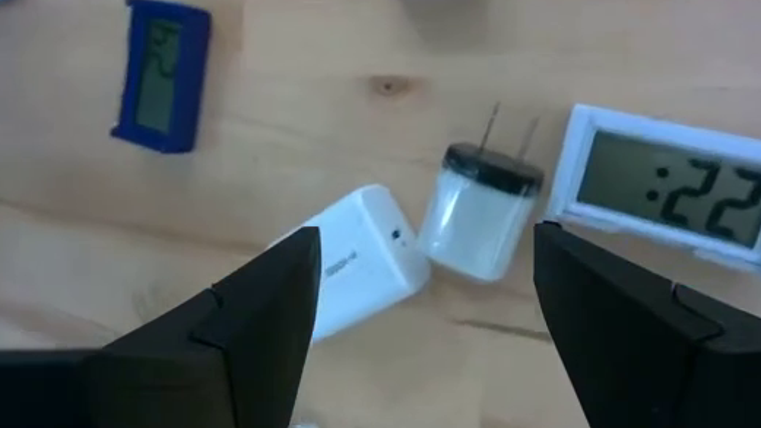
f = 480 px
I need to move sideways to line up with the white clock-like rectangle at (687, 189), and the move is 71 mm to the right.
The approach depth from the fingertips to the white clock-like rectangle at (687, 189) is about 26 mm.
